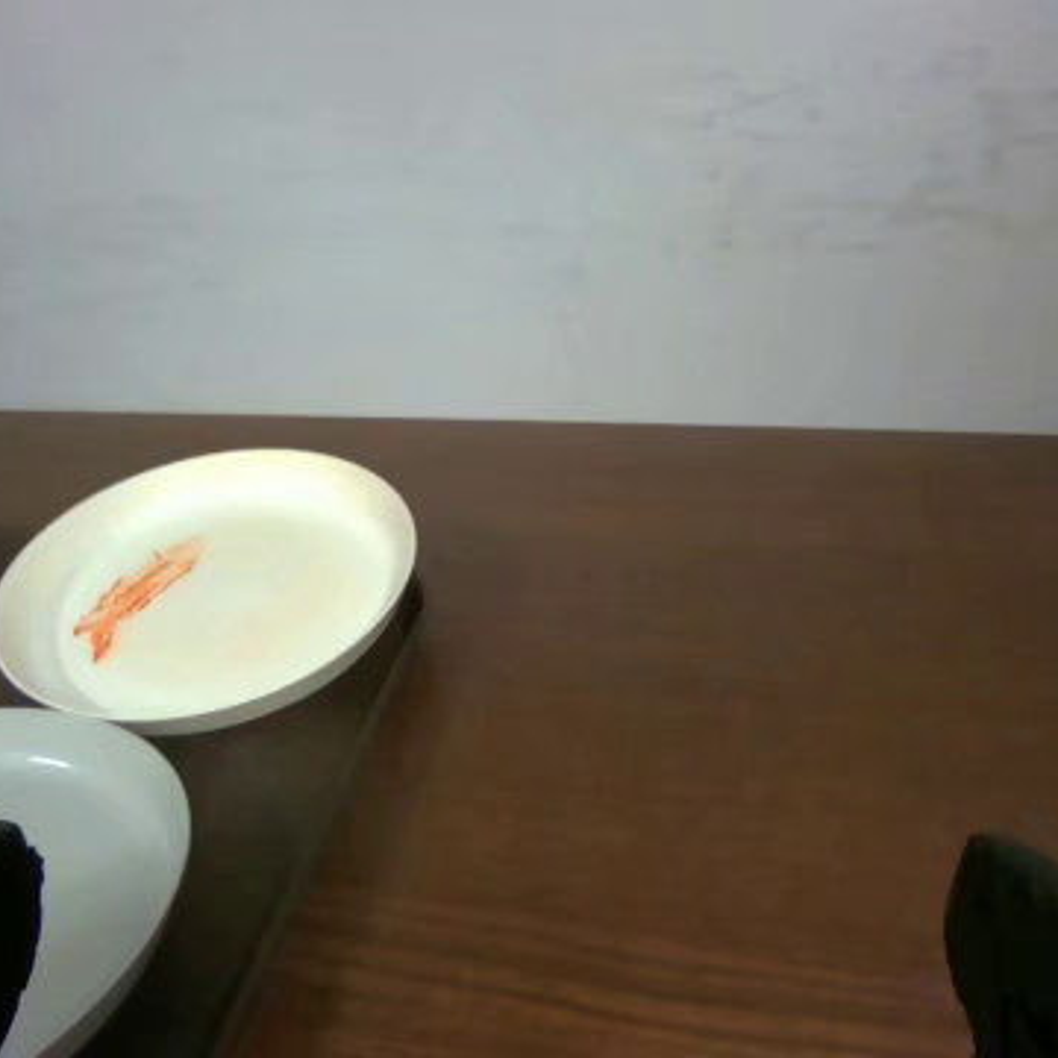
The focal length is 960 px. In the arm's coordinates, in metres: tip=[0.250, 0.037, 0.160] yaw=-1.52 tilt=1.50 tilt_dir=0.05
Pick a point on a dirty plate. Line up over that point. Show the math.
Dirty plate: at (198, 598)
Where the gripper would land: below the image
Error right in the image ≈ -0.146 m
Error up in the image ≈ 0.304 m
Image right, in the arm's axes = (cos(yaw), sin(yaw)) = (cos(-1.52), sin(-1.52)) = (0.051, -0.999)
Image up, in the arm's axes = (-sin(yaw), cos(yaw)) = (0.999, 0.051)
Move = error right * image right + error up * image up = -0.146 * (0.051, -0.999) + 0.304 * (0.999, 0.051) = (0.296, 0.161) m
Goal = tip + move = (0.250, 0.037) + (0.296, 0.161) = (0.546, 0.198) m
Distance to move = sqrt(0.296^2 + 0.161^2) = 0.337 m
Lined up already (within 0.02 m)? 0.337 >= 0.02, so no
